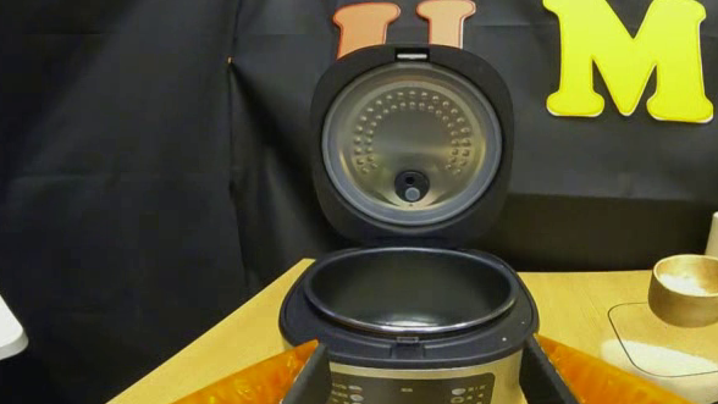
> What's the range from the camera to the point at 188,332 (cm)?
~85.1 centimetres
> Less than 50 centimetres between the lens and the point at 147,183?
Nope
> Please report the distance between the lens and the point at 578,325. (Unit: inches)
~18.4 inches
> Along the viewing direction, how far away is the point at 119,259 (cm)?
~72.3 centimetres
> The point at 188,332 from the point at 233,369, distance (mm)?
~540 millimetres
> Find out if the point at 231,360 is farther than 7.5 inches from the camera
Yep
